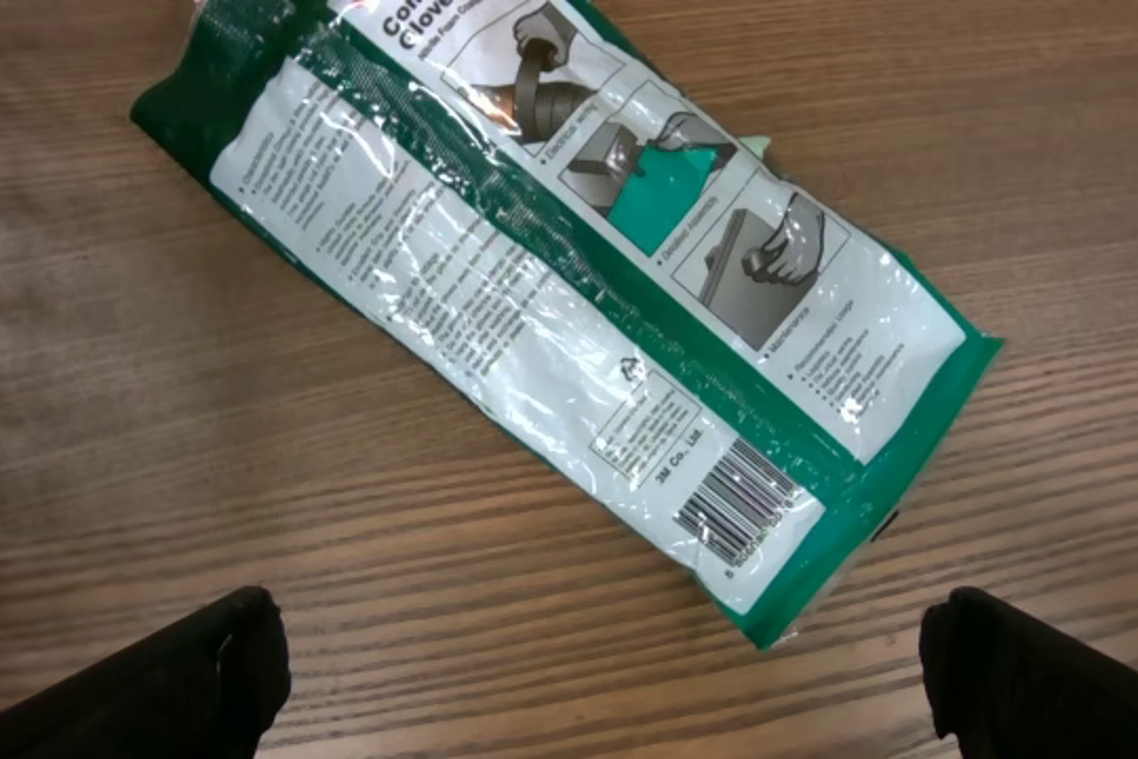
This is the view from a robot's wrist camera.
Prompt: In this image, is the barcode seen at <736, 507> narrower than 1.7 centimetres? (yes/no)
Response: no

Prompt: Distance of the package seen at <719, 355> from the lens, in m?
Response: approximately 0.225 metres

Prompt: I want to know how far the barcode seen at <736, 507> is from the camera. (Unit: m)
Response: approximately 0.232 metres

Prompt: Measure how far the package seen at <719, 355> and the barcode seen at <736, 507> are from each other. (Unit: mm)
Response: approximately 52 millimetres

